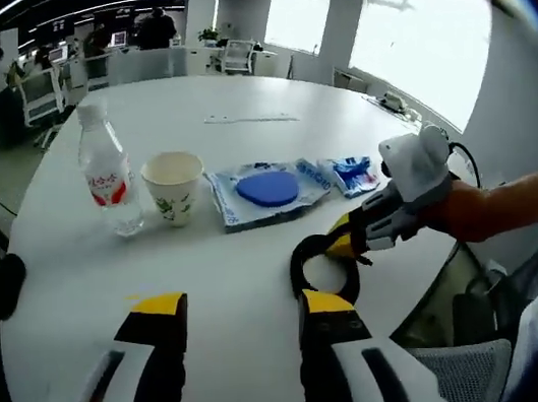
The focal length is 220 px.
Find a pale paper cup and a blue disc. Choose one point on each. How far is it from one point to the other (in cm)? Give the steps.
Pale paper cup: at (172, 174), depth ≈ 27.0 cm
Blue disc: at (272, 189), depth ≈ 34.0 cm
Offset in the image plane ≈ 14.0 cm
Depth offset = 34.0 - 27.0 = 7.0 cm
Distance = sqrt(offset in the image plane^2 + depth offset^2) = sqrt(14.0^2 + 7.0^2) = 15.7 cm
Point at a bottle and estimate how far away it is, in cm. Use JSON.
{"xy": [105, 165], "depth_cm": 17.8}
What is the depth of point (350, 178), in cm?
39.5
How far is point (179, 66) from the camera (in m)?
0.948
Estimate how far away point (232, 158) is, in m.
0.412
